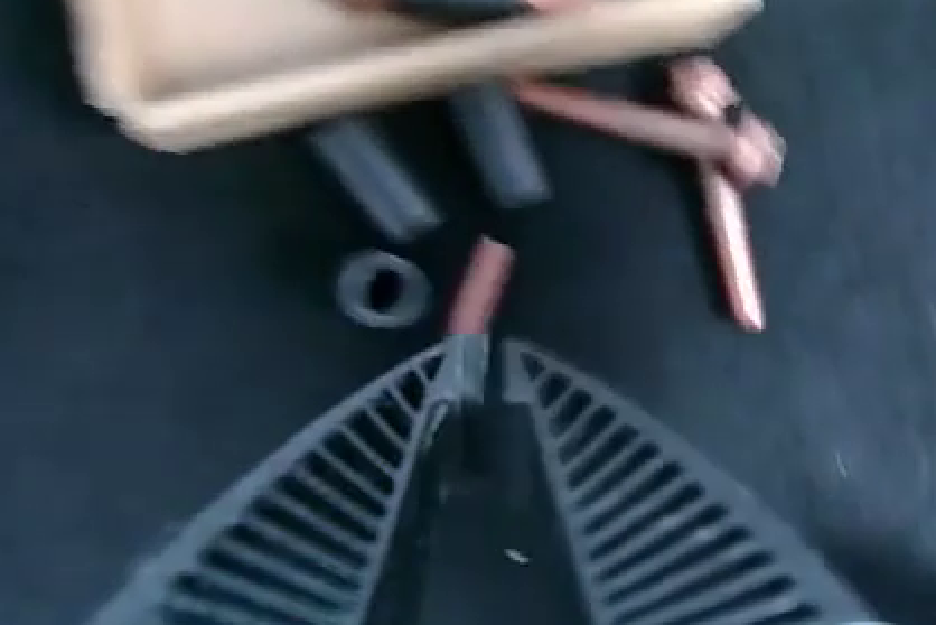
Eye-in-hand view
the loose black sleeves real width: 16 mm.
the loose black sleeves end-to-end length: 37 mm.
camera-to-loose copper bolts distance: 285 mm.
range to the loose black sleeves: 261 mm.
